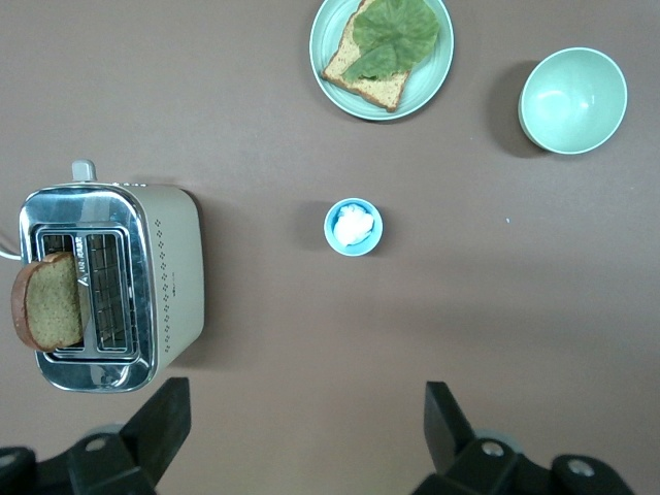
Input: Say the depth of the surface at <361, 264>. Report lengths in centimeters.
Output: approximately 62.0 centimeters
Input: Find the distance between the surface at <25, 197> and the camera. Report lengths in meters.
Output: approximately 0.630 meters
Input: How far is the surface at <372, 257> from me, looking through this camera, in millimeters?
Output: approximately 618 millimeters
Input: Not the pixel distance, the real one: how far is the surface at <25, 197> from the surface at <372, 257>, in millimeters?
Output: approximately 559 millimeters
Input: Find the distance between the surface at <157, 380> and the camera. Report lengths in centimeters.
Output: approximately 66.4 centimeters
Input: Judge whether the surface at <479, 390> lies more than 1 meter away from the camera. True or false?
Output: false
